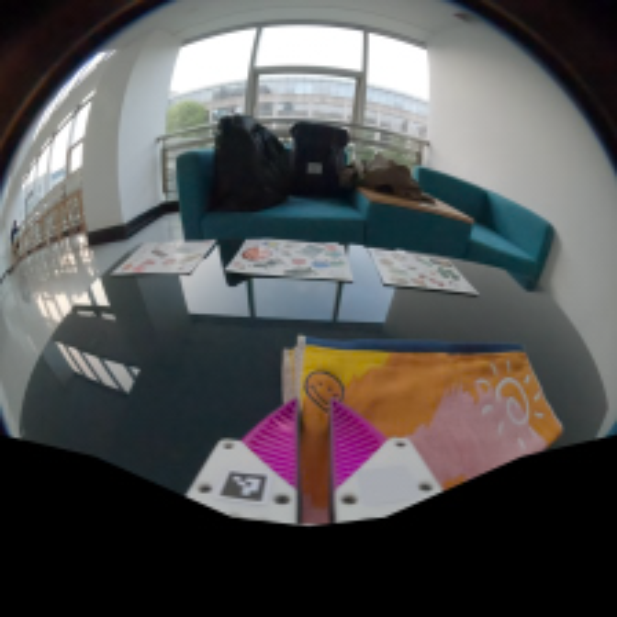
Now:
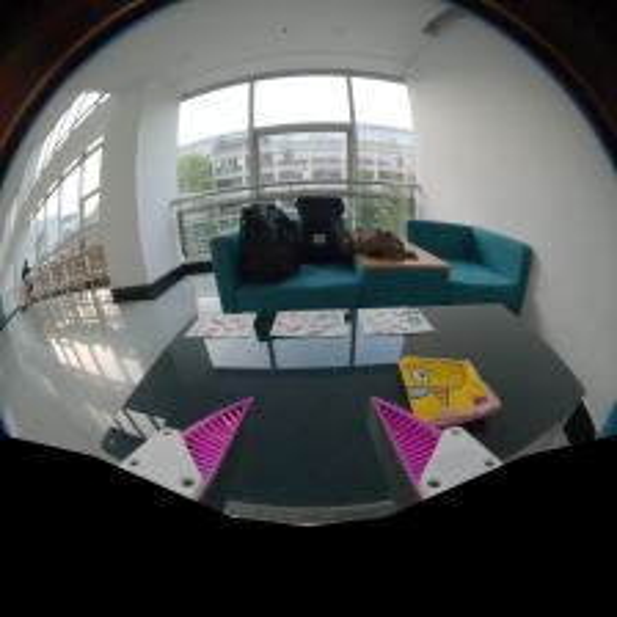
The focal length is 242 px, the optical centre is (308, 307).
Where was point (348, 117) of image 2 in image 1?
[360, 66]
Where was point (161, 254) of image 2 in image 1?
[139, 192]
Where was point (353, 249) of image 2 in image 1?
[357, 181]
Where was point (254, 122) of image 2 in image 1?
[256, 62]
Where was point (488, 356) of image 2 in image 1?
[543, 343]
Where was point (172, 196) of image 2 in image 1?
[158, 134]
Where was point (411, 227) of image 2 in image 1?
[423, 175]
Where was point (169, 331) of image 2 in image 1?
hidden
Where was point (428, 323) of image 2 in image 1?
[466, 282]
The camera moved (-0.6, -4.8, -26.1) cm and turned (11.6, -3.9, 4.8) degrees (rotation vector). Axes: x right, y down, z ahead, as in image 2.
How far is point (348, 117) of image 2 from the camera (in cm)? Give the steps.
Match in image 1: (360, 66)
Lens distortion: too large to triangulate
Estimated depth ≈ 236.9 cm
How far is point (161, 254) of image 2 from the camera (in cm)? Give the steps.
Match in image 1: (139, 192)
Lens distortion: too large to triangulate
Estimated depth ≈ 256.5 cm
